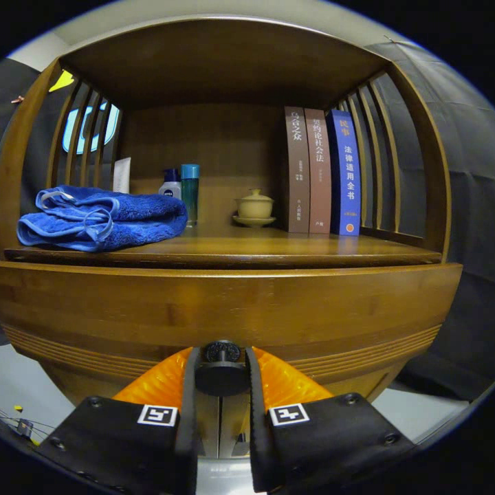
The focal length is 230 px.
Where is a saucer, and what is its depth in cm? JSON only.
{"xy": [254, 222], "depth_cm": 41.5}
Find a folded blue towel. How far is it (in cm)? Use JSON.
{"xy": [98, 218], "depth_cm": 19.1}
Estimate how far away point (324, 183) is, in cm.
33.3
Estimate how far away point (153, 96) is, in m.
0.378
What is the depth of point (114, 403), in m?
0.064
